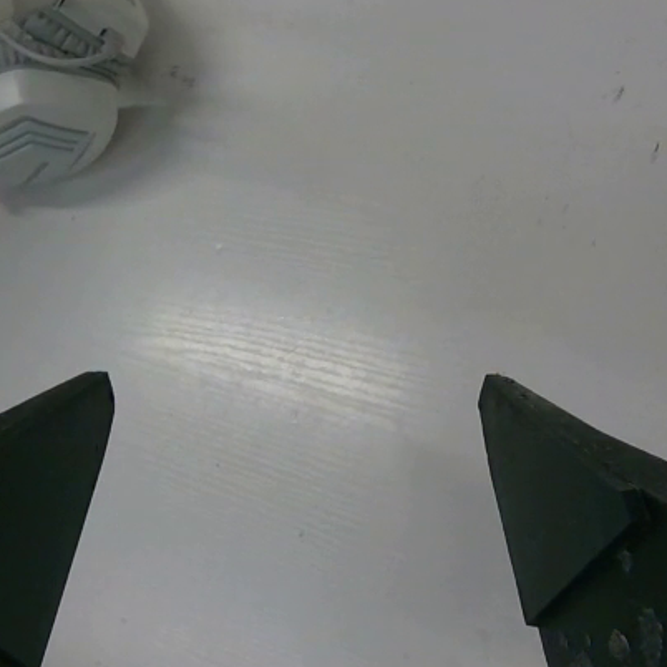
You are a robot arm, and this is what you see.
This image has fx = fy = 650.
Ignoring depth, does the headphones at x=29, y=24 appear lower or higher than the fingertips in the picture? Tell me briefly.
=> In the picture, the headphones at x=29, y=24 appears higher than the fingertips.
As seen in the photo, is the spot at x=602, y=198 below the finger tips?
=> No.
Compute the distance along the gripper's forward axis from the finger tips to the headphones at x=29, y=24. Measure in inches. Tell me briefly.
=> The approach-axis offset between the TCP and the headphones at x=29, y=24 is 9.5 in.
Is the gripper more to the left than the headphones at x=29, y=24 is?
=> No.
